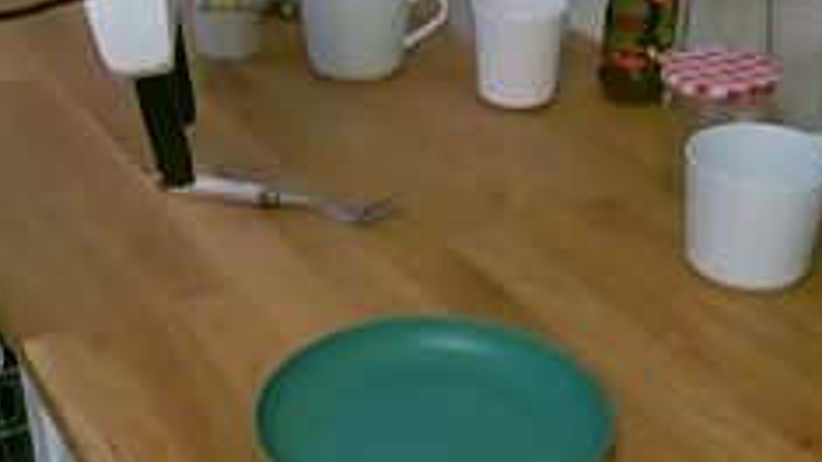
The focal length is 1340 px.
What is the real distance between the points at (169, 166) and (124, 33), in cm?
12.0
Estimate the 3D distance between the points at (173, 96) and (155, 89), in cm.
1.1
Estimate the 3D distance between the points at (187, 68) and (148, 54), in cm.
15.8
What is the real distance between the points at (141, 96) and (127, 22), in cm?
7.4
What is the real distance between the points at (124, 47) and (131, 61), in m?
0.009
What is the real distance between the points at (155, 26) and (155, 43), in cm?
1.0
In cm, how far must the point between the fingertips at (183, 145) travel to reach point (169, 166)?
5.1
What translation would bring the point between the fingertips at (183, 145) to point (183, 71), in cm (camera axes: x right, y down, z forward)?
-0.2, -5.1, 1.2
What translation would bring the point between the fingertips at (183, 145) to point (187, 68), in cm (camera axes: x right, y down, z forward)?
0.1, -5.3, 1.1
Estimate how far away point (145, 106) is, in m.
0.798
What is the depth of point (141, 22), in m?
0.725
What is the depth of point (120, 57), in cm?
73.4
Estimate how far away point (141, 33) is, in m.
0.728
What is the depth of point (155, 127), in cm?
81.0
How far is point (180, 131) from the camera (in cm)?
81.4
